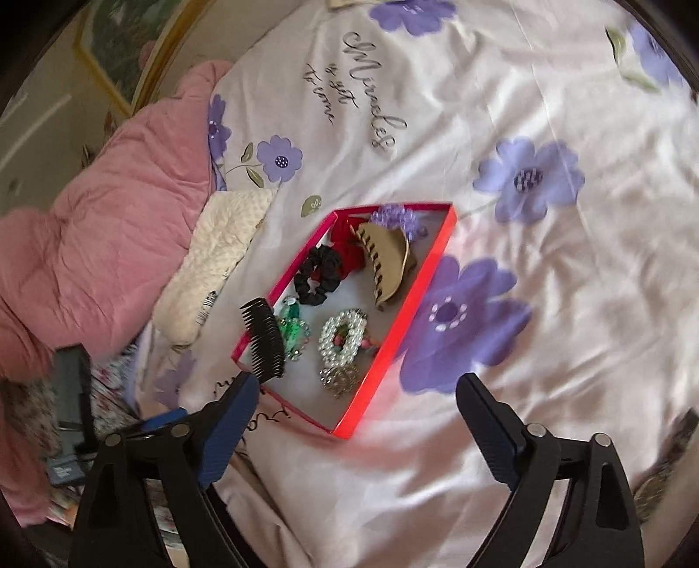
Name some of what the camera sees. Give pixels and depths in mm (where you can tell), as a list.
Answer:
- purple hair tie (396, 216)
- pearl bracelet (343, 334)
- black comb (265, 337): 326 mm
- shallow red box (392, 332): 236 mm
- cream knitted pillow (218, 258): 553 mm
- pink quilt (87, 244)

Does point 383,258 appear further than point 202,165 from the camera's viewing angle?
No

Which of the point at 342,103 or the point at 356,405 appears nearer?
the point at 356,405

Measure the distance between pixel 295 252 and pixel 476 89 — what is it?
1.426 feet

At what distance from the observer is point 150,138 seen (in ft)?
1.610

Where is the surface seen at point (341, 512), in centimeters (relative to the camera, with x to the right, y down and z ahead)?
(-1.0, 15.7, 15.3)

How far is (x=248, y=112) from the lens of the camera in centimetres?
50.5

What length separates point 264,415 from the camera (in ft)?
0.833

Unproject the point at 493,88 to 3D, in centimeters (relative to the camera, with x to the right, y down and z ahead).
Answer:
(22.7, -34.5, 29.4)

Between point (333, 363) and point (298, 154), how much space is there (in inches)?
20.83

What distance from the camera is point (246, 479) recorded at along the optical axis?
199 mm

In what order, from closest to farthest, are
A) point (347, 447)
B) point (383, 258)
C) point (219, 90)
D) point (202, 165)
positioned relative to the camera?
point (347, 447) < point (383, 258) < point (219, 90) < point (202, 165)

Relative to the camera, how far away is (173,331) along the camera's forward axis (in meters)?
0.468

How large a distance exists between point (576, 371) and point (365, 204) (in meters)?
0.369

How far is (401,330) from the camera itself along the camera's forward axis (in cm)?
25.0

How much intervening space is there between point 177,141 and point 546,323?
878 mm

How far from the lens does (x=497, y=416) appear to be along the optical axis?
0.073 meters

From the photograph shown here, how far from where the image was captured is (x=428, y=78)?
32.8 cm
